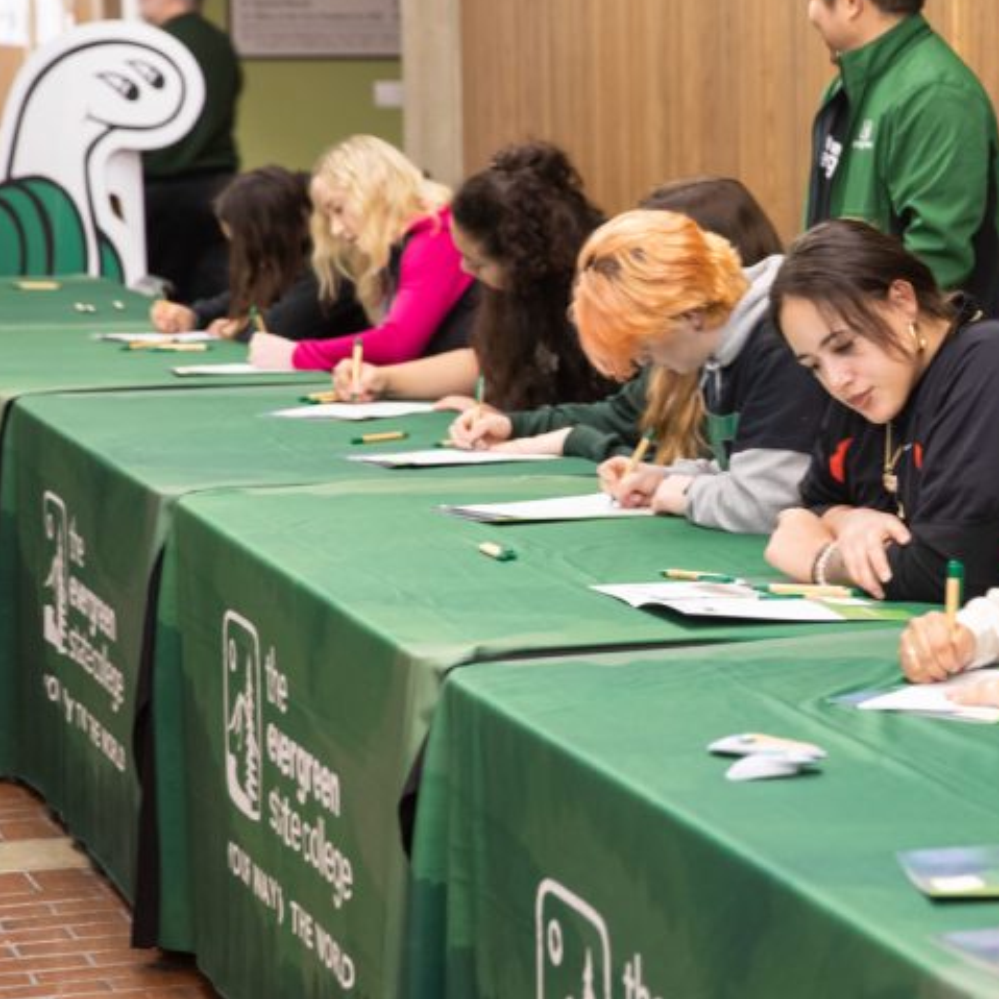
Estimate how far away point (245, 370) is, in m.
6.287
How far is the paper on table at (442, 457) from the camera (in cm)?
497.7
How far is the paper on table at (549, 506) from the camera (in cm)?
431.6
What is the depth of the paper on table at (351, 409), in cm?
562.9
